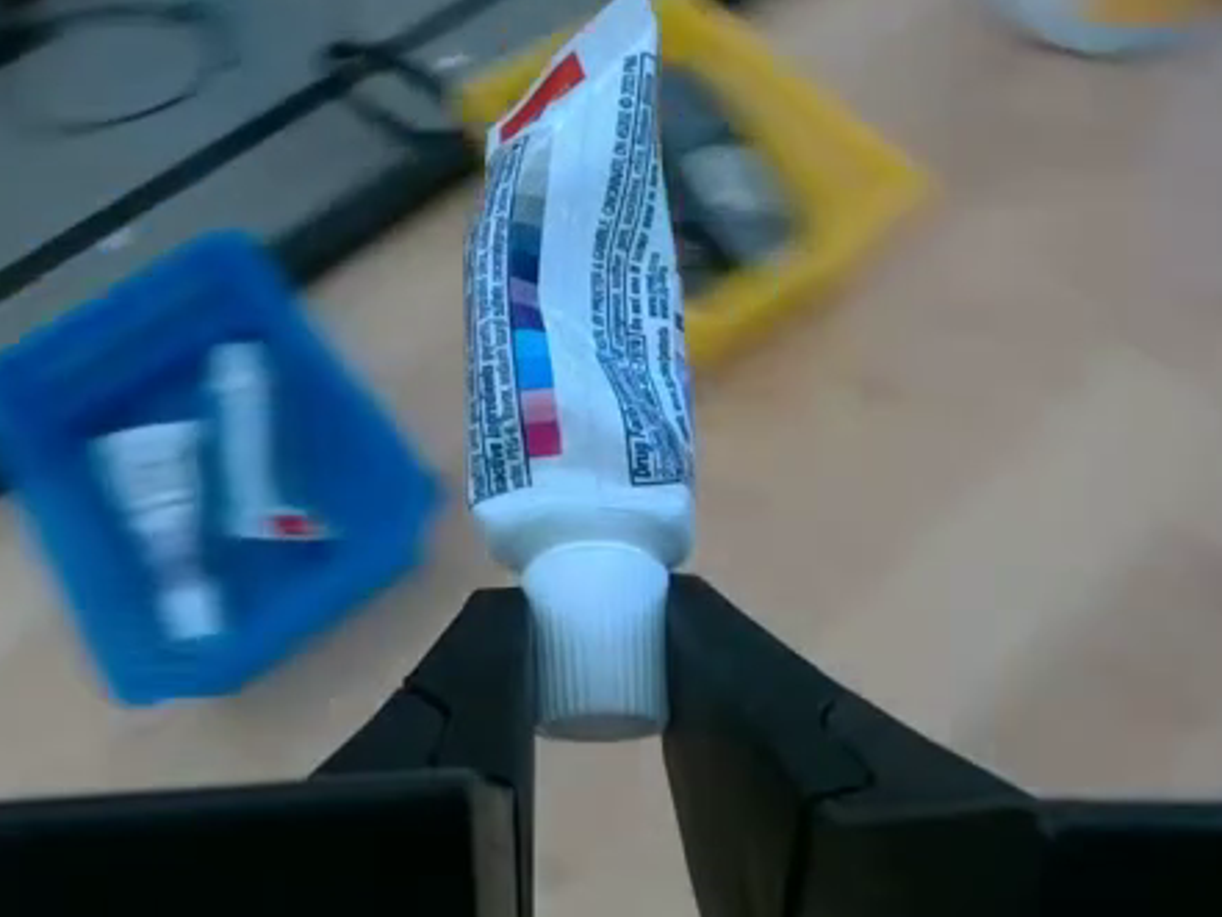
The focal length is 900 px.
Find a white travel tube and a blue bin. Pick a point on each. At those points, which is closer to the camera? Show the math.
White travel tube: pixel (574, 306), depth ≈ 11.3 cm
Blue bin: pixel (65, 400), depth ≈ 34.6 cm
Comparison: 11.3 < 34.6
Answer: white travel tube
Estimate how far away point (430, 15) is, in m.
1.843
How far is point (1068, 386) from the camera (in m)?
0.344
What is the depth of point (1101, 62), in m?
0.426
